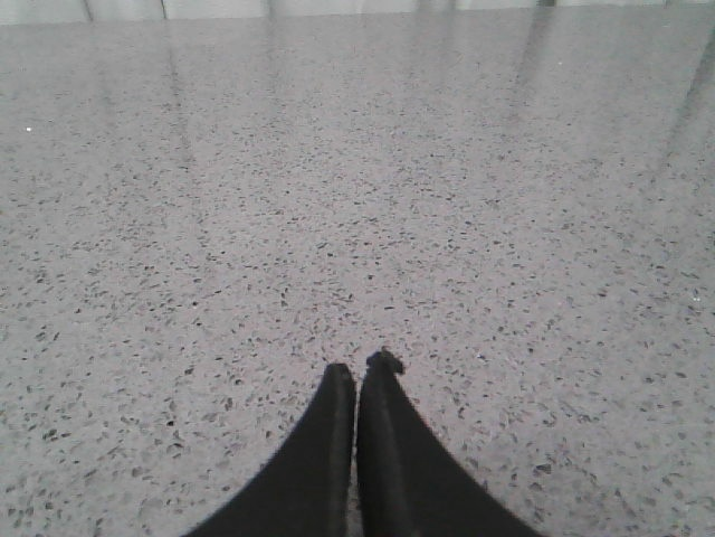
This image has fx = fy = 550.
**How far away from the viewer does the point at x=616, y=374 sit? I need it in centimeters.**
17.6 cm

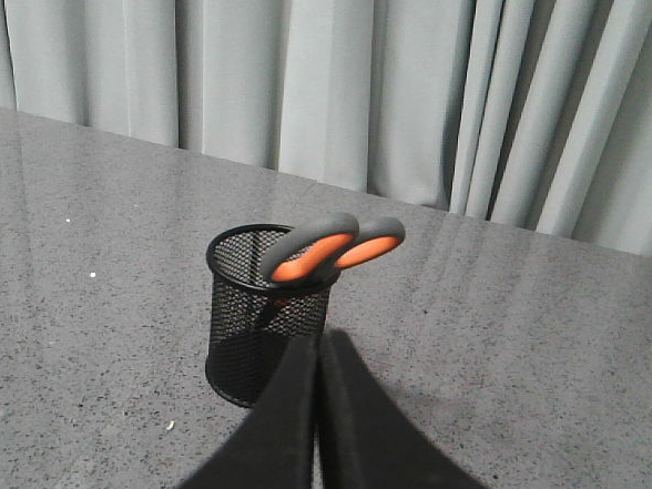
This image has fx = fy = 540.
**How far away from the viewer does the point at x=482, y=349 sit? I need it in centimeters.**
46.4 cm

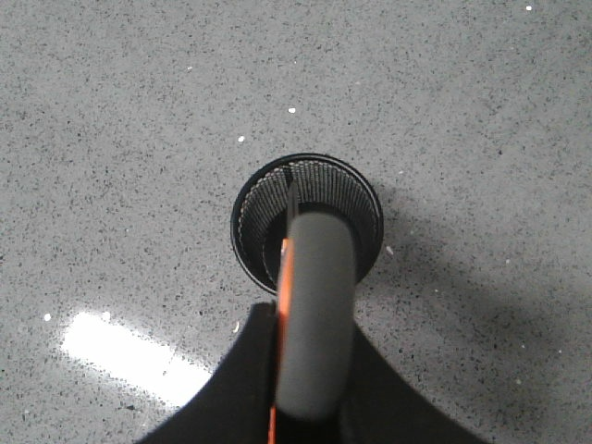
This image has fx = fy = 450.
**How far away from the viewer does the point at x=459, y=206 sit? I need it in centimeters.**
36.0 cm

